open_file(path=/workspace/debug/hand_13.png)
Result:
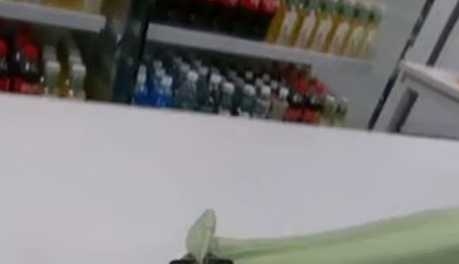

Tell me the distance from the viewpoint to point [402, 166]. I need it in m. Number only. 0.66
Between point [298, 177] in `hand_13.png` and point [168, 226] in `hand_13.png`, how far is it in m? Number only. 0.20
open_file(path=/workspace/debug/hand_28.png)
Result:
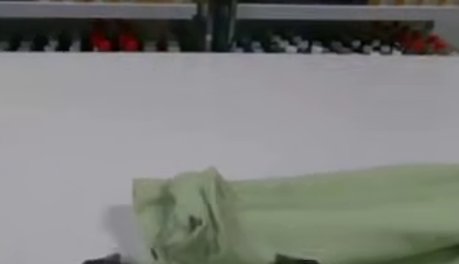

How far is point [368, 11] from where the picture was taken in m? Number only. 1.39
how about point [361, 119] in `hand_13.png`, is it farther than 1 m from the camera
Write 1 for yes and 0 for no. 1
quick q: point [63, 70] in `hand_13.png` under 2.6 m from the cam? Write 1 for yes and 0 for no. 1
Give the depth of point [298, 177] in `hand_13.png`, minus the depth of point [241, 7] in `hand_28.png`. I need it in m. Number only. -0.77
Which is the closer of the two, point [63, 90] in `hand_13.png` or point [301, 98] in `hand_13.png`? point [63, 90] in `hand_13.png`
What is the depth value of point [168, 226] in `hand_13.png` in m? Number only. 0.36
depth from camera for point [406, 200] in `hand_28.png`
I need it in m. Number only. 0.31
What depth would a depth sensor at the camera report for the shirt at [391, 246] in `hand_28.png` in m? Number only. 0.26
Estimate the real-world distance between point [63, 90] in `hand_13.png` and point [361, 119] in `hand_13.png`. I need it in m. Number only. 1.13
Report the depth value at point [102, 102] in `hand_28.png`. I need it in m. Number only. 0.43
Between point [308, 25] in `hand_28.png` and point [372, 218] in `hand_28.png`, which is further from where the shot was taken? point [308, 25] in `hand_28.png`
